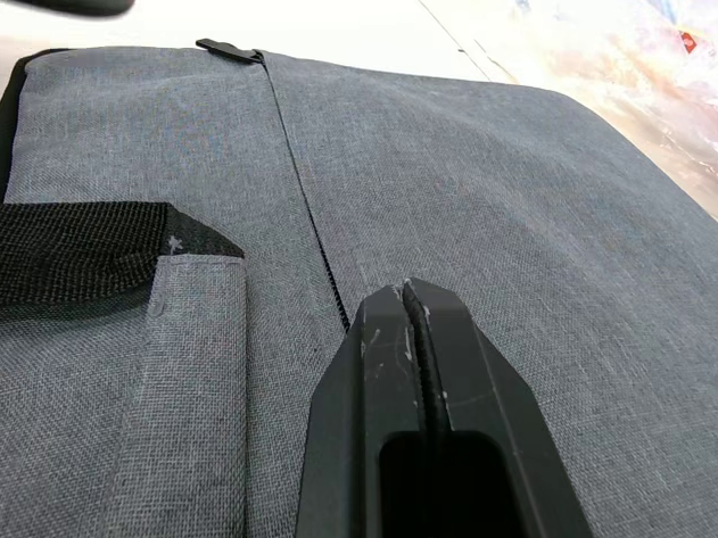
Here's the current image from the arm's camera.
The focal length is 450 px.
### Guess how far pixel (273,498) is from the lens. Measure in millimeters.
about 78 mm

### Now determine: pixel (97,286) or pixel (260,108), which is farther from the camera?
pixel (260,108)

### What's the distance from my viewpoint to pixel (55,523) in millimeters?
about 71 mm

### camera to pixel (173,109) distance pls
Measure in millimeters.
about 149 mm

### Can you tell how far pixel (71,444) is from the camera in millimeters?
about 78 mm

